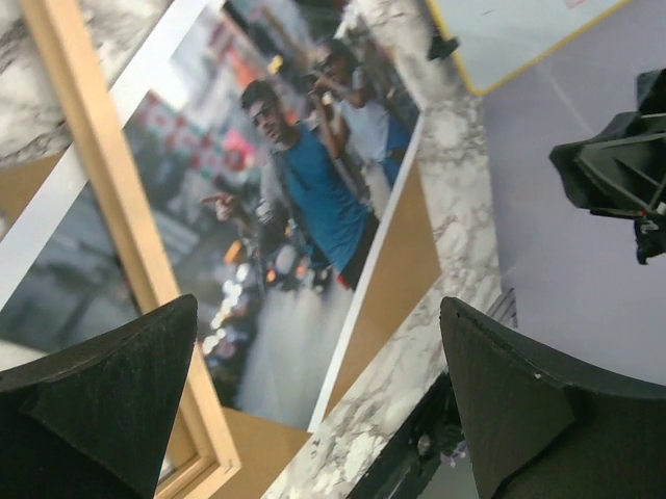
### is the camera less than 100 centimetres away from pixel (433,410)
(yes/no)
Yes

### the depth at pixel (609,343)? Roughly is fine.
73 centimetres

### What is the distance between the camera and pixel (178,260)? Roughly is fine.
28 centimetres

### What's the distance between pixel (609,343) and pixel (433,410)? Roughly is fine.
40 centimetres

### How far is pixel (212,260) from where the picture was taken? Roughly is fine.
30 centimetres

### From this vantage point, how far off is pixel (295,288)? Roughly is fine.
36 centimetres

